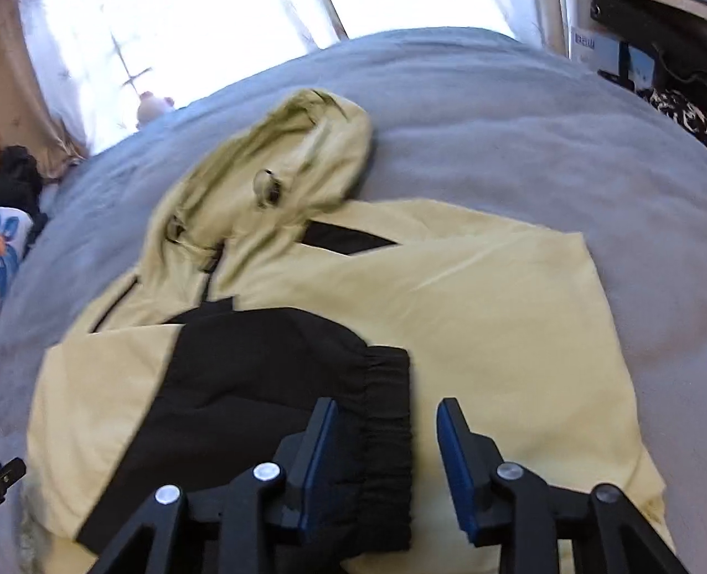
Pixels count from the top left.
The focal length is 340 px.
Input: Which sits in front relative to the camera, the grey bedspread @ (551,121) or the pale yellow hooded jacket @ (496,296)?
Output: The pale yellow hooded jacket is nearer.
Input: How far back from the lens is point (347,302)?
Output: 0.227 meters.
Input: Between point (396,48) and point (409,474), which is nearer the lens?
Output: Going with point (409,474).
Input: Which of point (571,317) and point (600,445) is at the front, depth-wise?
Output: Point (600,445) is closest.
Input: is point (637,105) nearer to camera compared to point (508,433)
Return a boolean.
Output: False
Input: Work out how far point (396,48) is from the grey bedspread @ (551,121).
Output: I get 0.478 meters.
